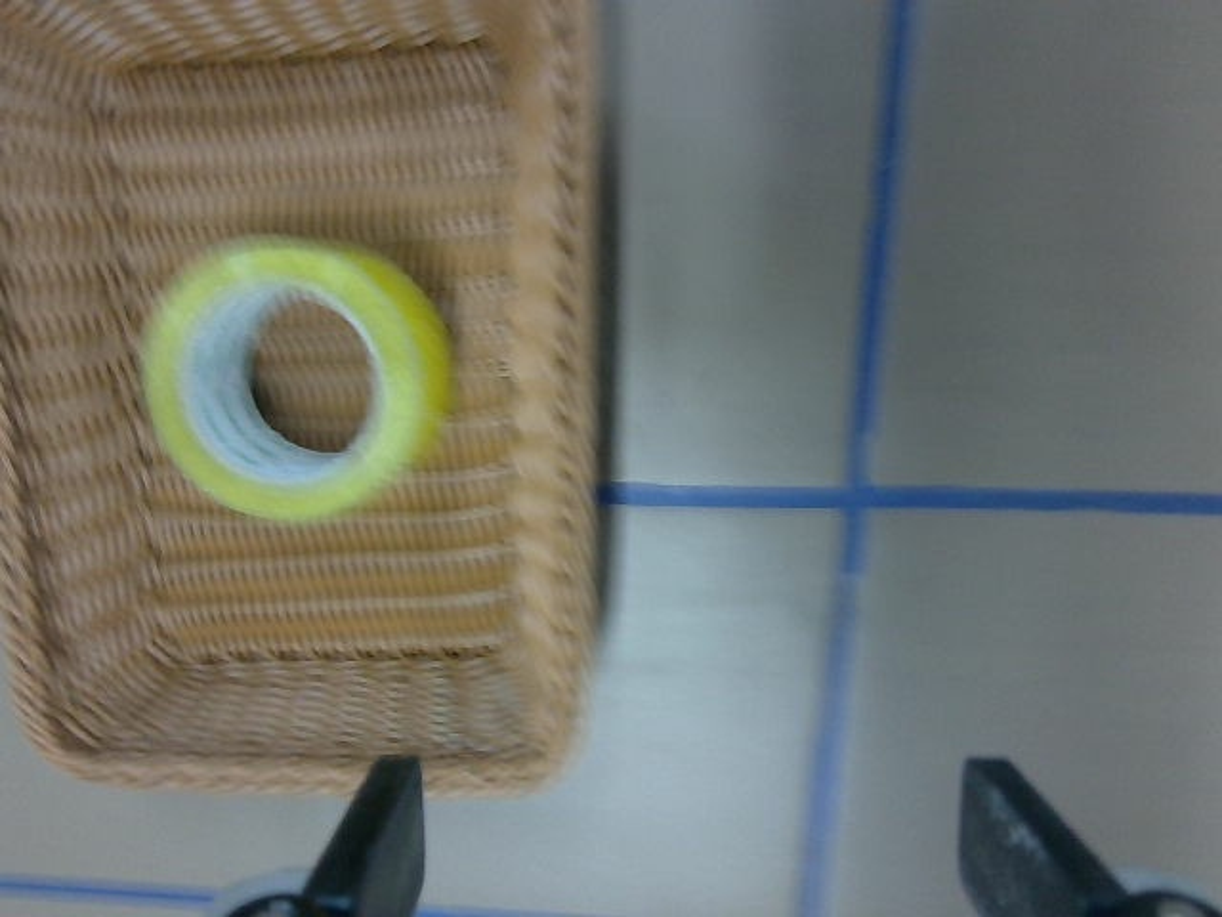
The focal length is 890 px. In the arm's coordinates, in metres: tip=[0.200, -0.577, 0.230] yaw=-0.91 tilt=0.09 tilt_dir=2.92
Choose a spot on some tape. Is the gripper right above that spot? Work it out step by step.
Tape: pixel (201, 339)
Going straight down, the gripper lands at: (684, 502)
Gap right in the picture ≈ -0.187 m
Gap up in the picture ≈ 0.076 m
Picture right, in the arm's axes = (cos(yaw), sin(yaw)) = (cos(-0.91), sin(-0.91)) = (0.614, -0.790)
Picture up, in the arm's axes = (-sin(yaw), cos(yaw)) = (0.790, 0.614)
Move = gap right * picture right + gap up * picture up = -0.187 * (0.614, -0.790) + 0.076 * (0.790, 0.614) = (-0.055, 0.194) m
Target = tip + move = (0.200, -0.577) + (-0.055, 0.194) = (0.145, -0.383) m
Distance to move = sqrt((-0.055)^2 + 0.194^2) = 0.202 m
Lined up (within 0.02 m)? 0.202 >= 0.02, so no
